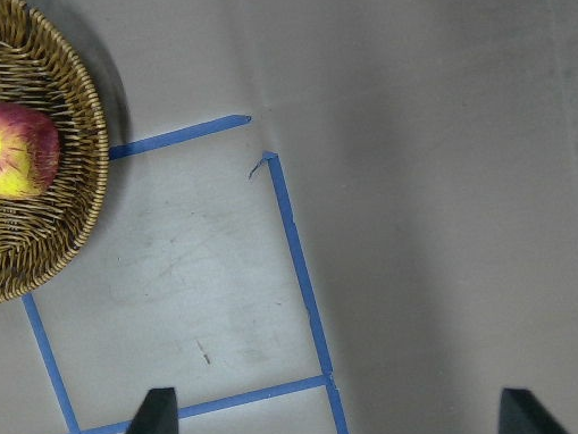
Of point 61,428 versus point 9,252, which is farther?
point 61,428

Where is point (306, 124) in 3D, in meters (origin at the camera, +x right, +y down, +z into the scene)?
(0.014, -0.074, 0.424)

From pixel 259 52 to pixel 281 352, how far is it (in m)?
0.25

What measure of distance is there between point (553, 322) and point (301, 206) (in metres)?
0.24

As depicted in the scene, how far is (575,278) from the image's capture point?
0.44 m

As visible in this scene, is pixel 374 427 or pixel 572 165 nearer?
pixel 572 165

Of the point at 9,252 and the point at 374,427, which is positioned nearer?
the point at 9,252

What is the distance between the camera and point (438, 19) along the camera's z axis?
413 millimetres

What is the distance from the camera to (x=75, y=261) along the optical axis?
44.0 cm

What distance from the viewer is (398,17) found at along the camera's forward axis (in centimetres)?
41.3

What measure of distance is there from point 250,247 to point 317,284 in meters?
0.07

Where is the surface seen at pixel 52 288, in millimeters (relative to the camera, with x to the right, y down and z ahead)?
(-201, 60, 443)

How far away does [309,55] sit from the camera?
41.6 cm

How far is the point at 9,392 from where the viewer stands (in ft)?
1.50

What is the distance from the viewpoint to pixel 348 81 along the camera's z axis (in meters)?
0.42

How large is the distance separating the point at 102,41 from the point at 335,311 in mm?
289

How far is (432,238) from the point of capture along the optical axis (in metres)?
0.44

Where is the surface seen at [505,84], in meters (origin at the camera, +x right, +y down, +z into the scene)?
(0.172, -0.105, 0.421)

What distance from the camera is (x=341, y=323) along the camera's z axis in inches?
17.65

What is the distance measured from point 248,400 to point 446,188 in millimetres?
250

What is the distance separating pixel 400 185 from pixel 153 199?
0.20m
